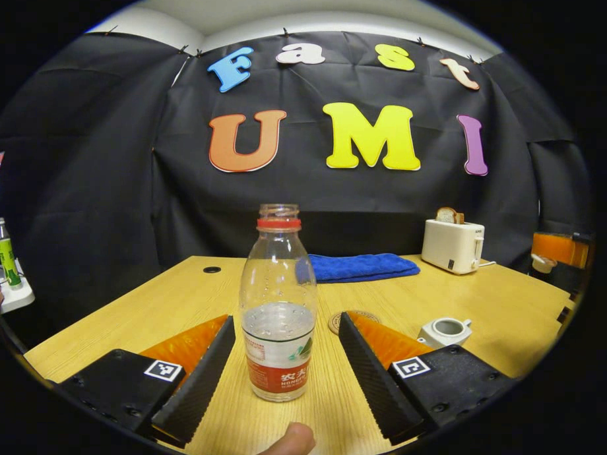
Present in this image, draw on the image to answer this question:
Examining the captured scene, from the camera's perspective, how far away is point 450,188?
636mm

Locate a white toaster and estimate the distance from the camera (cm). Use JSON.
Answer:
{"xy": [452, 244], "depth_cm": 49.1}

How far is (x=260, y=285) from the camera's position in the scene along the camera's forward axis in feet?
0.397

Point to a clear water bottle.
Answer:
(278, 307)

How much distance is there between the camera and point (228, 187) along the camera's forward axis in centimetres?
66.2

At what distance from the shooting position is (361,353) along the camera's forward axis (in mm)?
96

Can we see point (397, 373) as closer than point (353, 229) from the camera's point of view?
Yes

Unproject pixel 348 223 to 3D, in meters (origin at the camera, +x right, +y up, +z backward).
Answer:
(0.144, 0.013, -0.661)

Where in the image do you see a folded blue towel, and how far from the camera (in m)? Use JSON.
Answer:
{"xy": [363, 266], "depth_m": 0.523}

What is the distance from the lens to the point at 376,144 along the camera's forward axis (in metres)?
0.634

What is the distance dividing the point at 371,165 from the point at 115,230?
88.2 centimetres

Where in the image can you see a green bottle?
(7, 254)

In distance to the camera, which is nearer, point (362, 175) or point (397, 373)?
point (397, 373)

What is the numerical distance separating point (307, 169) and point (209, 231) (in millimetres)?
414

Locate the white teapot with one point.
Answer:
(445, 332)

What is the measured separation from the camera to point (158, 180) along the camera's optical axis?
0.641 meters

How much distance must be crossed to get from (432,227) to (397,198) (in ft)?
0.524

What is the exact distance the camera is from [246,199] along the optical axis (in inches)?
26.05

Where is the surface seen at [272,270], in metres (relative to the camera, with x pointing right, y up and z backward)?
(-0.018, -0.029, -0.122)

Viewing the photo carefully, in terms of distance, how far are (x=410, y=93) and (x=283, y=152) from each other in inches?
24.32

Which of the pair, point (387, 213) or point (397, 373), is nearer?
point (397, 373)

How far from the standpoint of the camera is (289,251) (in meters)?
0.126

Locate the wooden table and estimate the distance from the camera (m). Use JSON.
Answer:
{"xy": [185, 301], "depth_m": 0.336}
